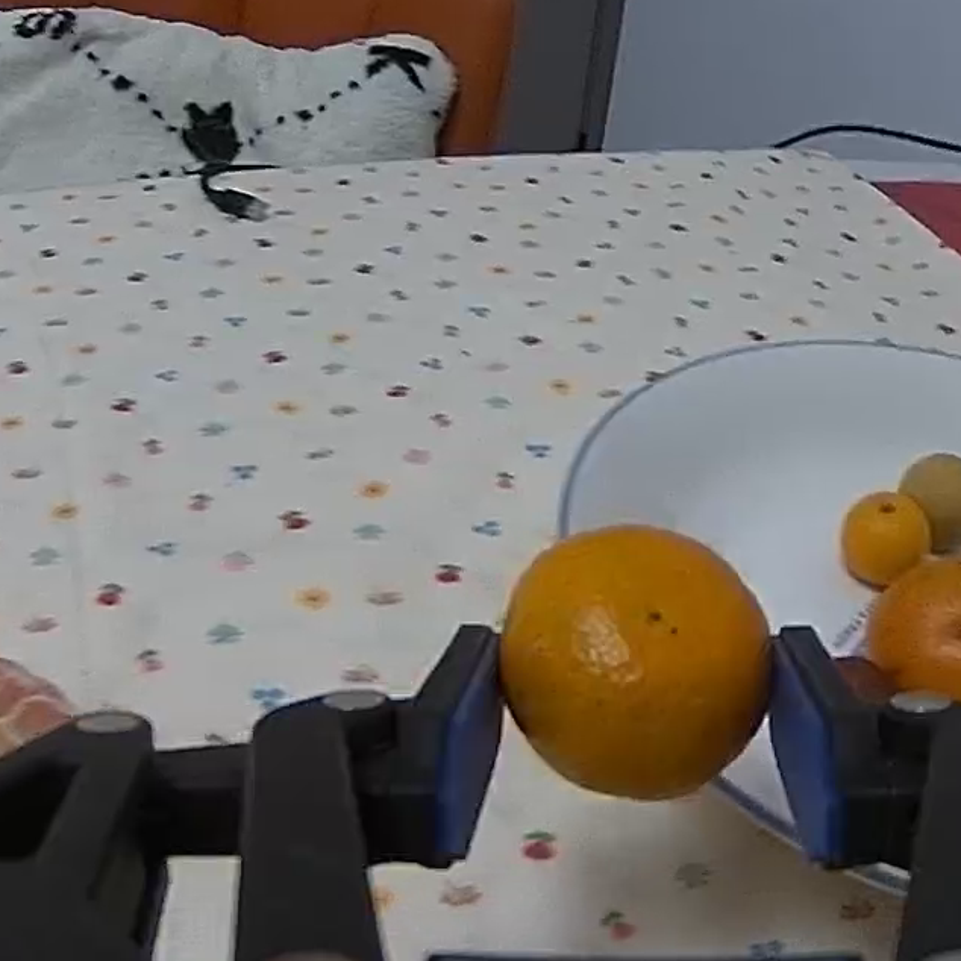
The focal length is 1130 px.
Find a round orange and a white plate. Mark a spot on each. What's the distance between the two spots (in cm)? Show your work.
Round orange: at (884, 532), depth ≈ 28.7 cm
White plate: at (749, 449), depth ≈ 31.5 cm
Difference in the image plane ≈ 3.9 cm
Depth difference = 31.5 - 28.7 = 2.8 cm
Total distance = √(difference in the image plane² + depth difference²) = √(3.9² + 2.8²) = 4.8 cm
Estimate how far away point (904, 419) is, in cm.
33.5
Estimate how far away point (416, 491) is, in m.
0.309
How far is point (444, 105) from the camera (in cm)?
78.8
